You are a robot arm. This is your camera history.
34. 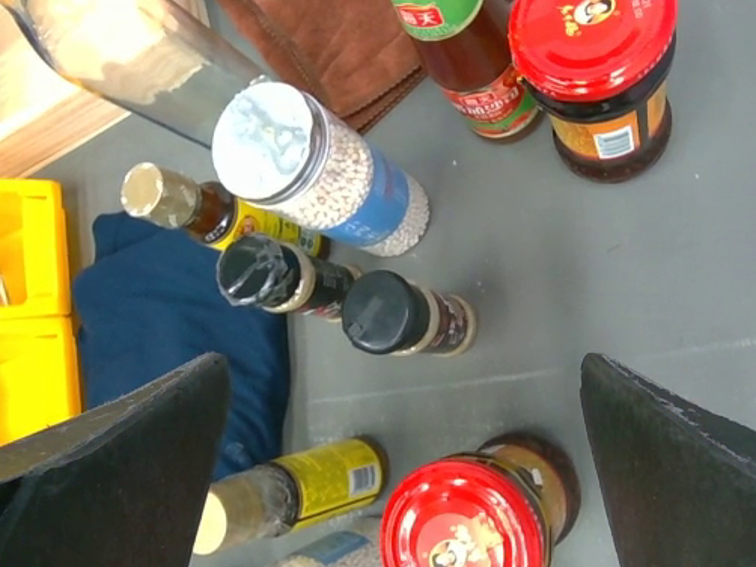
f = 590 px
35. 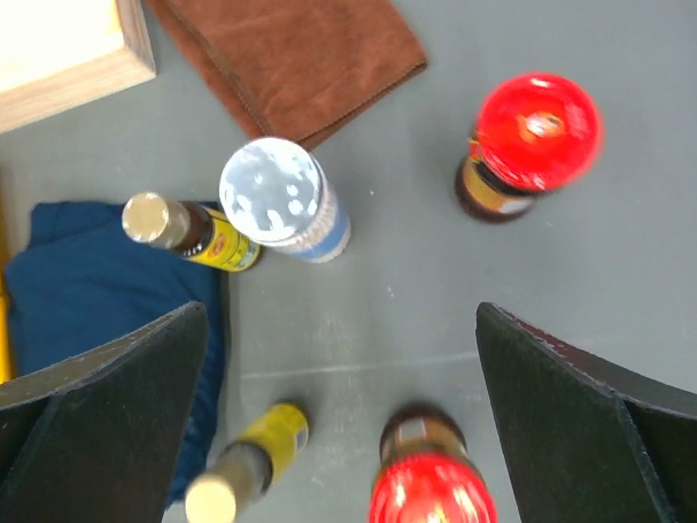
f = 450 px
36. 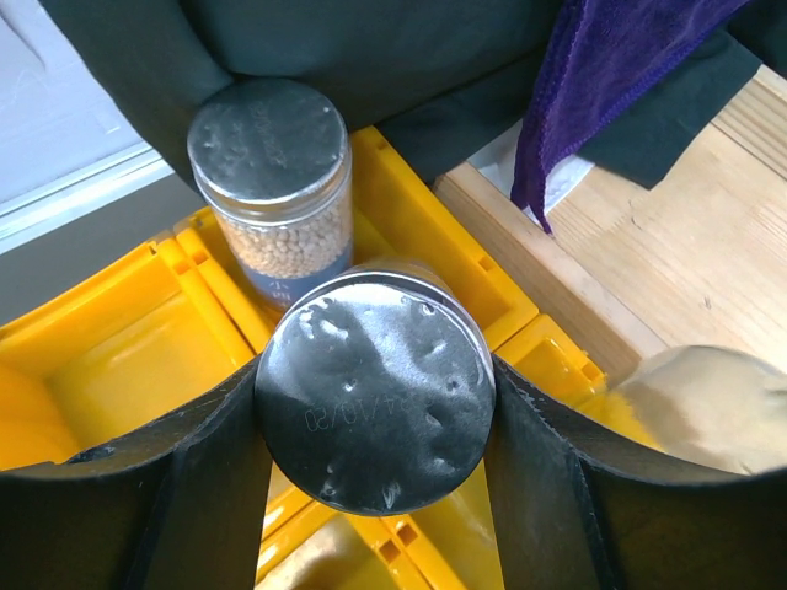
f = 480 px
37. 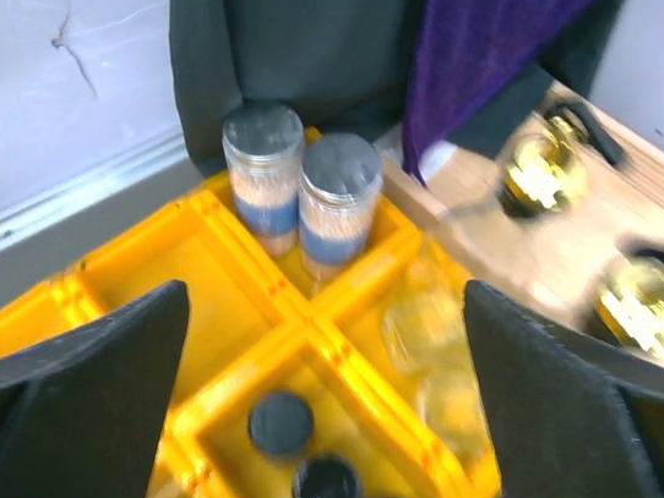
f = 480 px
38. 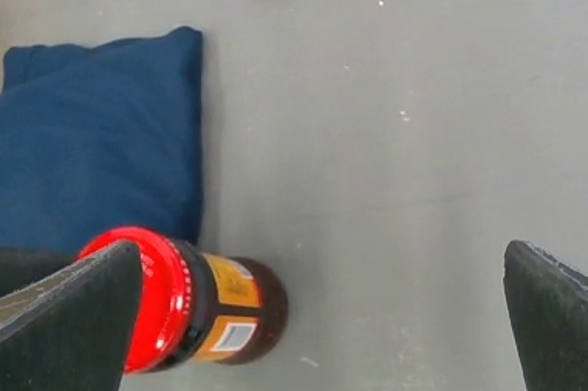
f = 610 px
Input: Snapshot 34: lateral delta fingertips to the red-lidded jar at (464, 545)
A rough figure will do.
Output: 2 centimetres right.
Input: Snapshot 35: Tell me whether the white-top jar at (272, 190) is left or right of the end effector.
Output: Left.
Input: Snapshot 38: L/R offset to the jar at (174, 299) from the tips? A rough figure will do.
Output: 7 centimetres left.
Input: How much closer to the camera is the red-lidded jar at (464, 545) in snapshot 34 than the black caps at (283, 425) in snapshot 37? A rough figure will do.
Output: 7 centimetres.
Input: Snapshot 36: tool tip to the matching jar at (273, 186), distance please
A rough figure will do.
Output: 7 centimetres.
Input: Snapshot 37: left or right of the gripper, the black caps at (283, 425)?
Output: Left.
